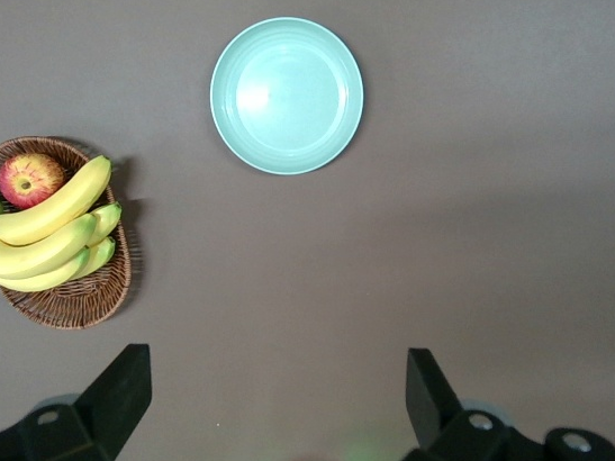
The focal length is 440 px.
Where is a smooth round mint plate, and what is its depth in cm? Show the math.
Pixel: (287, 86)
Edges: (286, 17), (286, 173)
Apparent size = 173 − 17 = 156 px
Physical size ≈ 19.7 cm
Distance from the camera = focal length × physical size ÷ apparent size = 440 × 19.7 ÷ 156 = 55.6 cm
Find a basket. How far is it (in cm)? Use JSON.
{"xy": [80, 304], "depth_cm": 64.0}
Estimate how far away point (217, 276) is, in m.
0.640
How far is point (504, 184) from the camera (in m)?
0.604
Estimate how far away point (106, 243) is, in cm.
58.5
